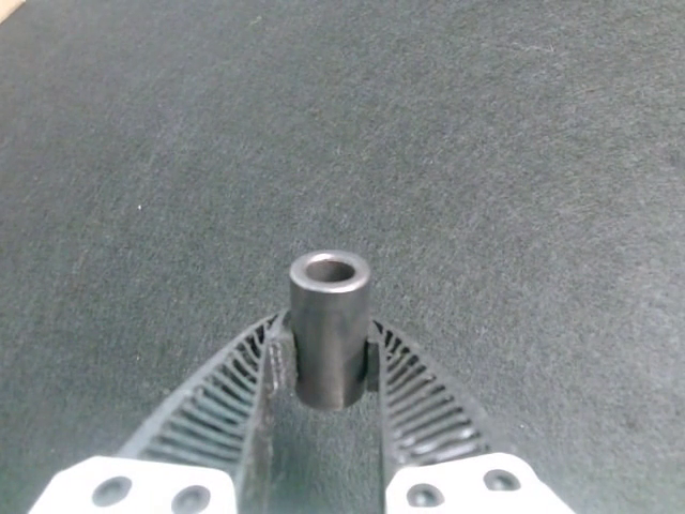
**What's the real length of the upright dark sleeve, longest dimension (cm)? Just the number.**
4.2

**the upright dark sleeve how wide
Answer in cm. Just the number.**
1.9

